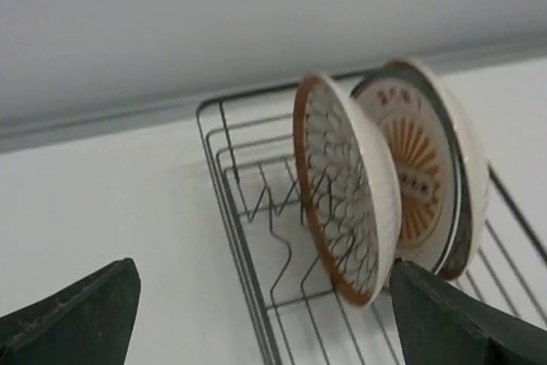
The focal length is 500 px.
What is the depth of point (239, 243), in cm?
52.3
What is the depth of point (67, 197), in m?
0.548
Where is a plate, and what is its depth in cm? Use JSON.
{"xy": [344, 162], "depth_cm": 46.3}
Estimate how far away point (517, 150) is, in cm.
62.4
